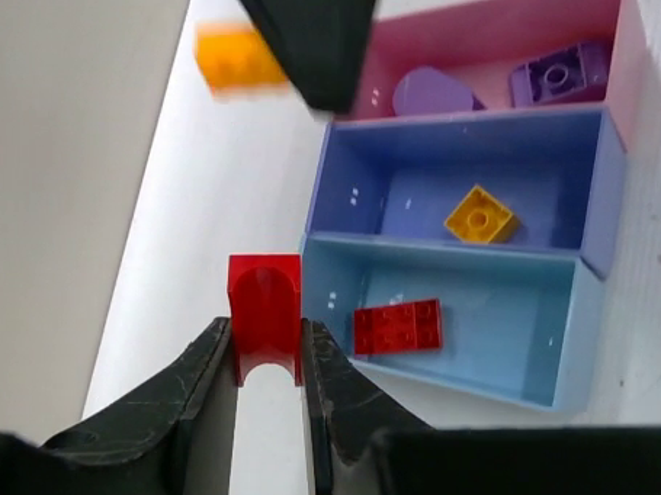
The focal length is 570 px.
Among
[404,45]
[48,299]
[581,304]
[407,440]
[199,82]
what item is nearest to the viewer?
[407,440]

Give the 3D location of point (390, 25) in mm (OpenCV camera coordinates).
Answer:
(38, -144, 379)

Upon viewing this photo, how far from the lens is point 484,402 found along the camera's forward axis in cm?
35.2

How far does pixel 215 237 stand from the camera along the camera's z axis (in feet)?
1.714

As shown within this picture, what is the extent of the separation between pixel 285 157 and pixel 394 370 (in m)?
0.225

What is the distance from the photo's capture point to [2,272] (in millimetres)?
501

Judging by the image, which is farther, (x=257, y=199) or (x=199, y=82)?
(x=199, y=82)

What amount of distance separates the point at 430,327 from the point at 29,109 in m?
0.412

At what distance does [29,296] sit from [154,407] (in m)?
0.511

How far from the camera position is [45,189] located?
1.730 feet

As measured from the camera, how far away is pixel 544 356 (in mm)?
336

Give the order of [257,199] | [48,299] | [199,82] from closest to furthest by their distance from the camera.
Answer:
[257,199] < [48,299] < [199,82]

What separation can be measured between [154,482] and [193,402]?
25mm

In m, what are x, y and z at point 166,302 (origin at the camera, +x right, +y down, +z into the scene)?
(-0.160, 0.054, 0.541)

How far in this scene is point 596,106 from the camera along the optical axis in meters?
0.285

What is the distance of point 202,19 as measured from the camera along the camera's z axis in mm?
616

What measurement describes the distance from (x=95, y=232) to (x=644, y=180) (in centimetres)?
48.5

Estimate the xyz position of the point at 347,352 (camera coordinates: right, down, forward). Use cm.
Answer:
(1.2, 7.5, 40.7)

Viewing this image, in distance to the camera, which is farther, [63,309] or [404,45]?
[63,309]

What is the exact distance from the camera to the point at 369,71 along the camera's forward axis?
1.323 feet

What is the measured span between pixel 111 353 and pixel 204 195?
0.194 m

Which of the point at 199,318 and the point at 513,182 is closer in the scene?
the point at 513,182

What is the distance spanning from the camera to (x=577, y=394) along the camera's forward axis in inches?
11.52
